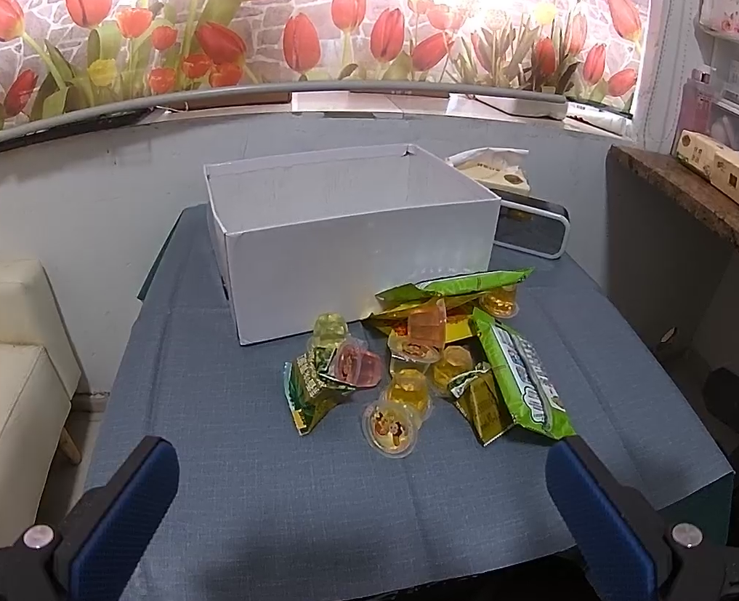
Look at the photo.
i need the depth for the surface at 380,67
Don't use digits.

Sixty-nine centimetres

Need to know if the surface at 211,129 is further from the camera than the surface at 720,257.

No

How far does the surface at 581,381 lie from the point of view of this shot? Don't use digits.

Forty centimetres

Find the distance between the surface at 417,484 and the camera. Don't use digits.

Thirty-one centimetres

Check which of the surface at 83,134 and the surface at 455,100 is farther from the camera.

The surface at 455,100

